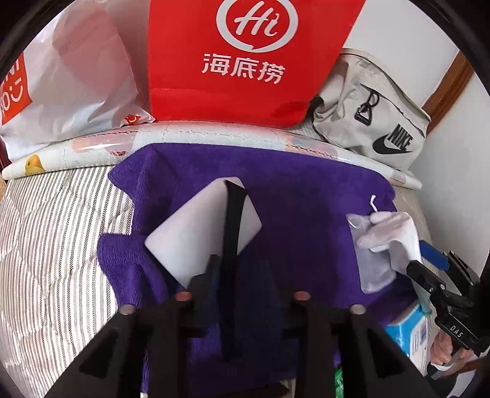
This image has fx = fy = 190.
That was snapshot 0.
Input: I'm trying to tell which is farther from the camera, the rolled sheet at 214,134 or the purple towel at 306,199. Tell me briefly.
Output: The purple towel, by depth.
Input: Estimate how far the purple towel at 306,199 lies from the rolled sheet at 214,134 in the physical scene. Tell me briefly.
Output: ~12.8 centimeters
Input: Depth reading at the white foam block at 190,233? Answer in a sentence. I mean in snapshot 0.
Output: It's about 11.7 centimeters away.
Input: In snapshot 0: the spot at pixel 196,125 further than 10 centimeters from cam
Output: Yes
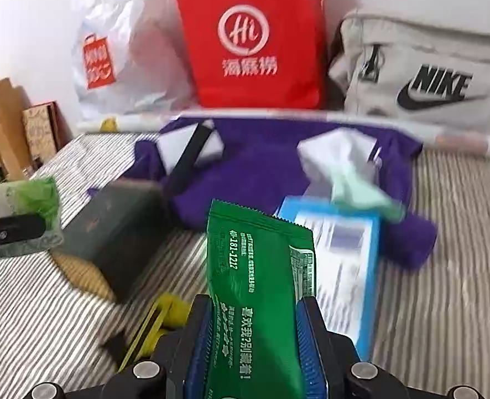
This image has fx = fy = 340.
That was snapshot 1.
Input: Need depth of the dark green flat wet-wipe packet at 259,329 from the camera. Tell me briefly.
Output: Depth: 10.5 centimeters.
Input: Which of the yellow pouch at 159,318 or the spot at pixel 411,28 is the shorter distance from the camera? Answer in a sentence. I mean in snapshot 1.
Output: The yellow pouch at 159,318 is closest.
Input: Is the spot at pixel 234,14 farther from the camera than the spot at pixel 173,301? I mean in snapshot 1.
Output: Yes
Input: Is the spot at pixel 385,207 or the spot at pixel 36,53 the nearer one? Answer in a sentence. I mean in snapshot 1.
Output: It looks like the spot at pixel 385,207 is nearer.
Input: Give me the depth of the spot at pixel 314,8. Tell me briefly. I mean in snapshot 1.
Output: 46.9 centimeters or so.
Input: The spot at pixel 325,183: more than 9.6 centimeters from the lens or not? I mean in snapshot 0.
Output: Yes
